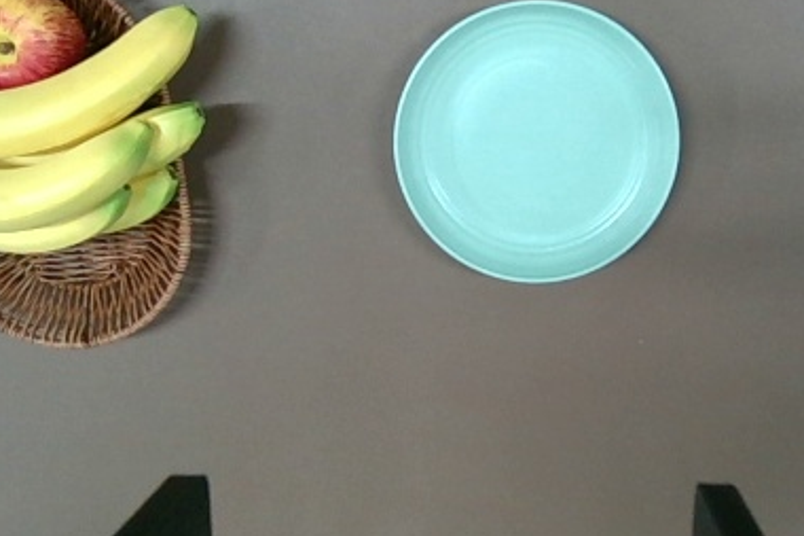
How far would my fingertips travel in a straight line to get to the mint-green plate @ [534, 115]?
I estimate 44.6 cm.
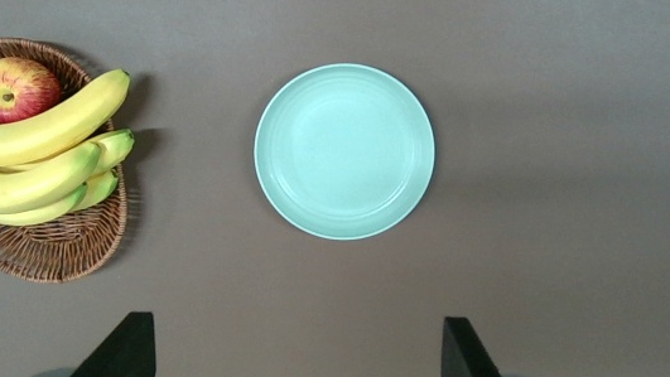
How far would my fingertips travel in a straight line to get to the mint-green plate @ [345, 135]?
I estimate 40.4 cm.
